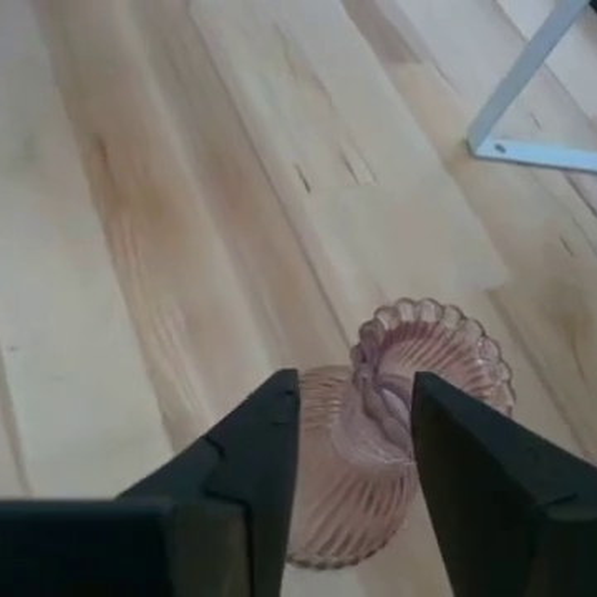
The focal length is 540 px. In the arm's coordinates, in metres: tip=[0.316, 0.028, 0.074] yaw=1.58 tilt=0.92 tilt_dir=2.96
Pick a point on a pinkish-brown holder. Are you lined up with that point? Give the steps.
Pinkish-brown holder: pixel (359, 481)
Where the gripper would land if it went straight down: (270, 486)
Error right in the picture ≈ 0.017 m
Error up in the picture ≈ -0.006 m
Picture right, in the arm's axes = (cos(yaw), sin(yaw)) = (cos(1.58), sin(1.58)) = (-0.009, 1.000)
Picture up, in the arm's axes = (-sin(yaw), cos(yaw)) = (-1.000, -0.009)
Move = error right × picture right + error up × picture up = 0.017 × (-0.009, 1.000) + (-0.006) × (-1.000, -0.009) = (0.006, 0.017) m
New position = tip + move = (0.316, 0.028) + (0.006, 0.017) = (0.322, 0.045) m
Length of the move = √(0.006² + 0.017²) = 0.018 m
Lined up (within 0.02 m)? 0.018 < 0.02, so yes
